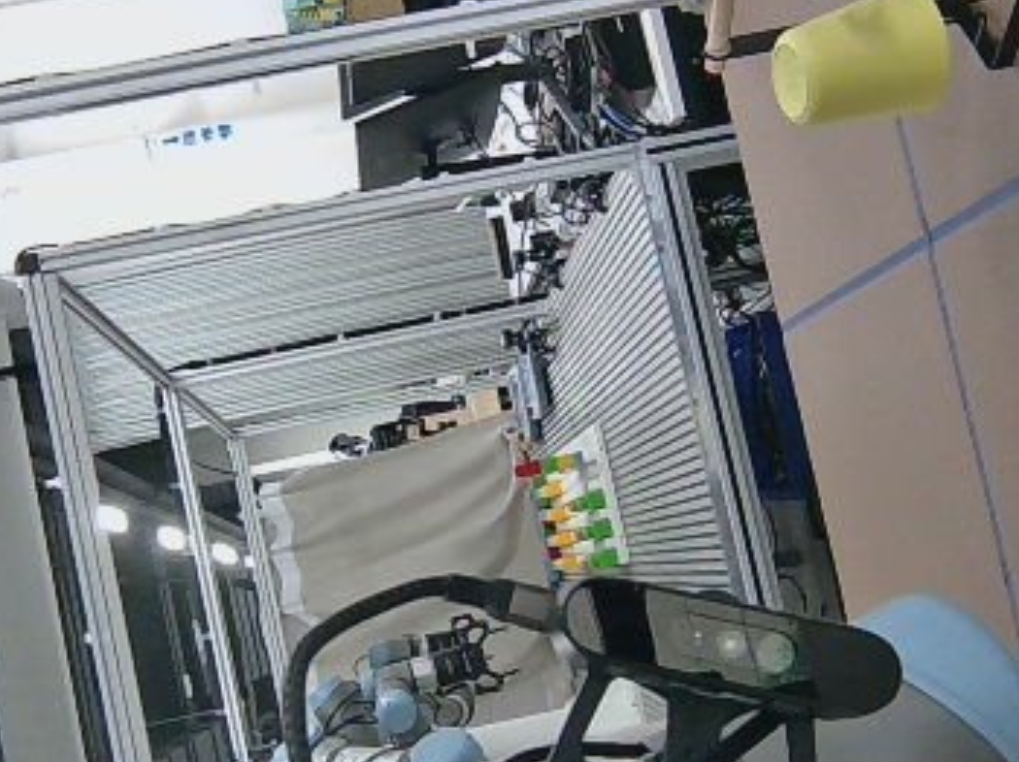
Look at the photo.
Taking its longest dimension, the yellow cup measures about 10 cm.
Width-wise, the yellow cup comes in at 6 cm.
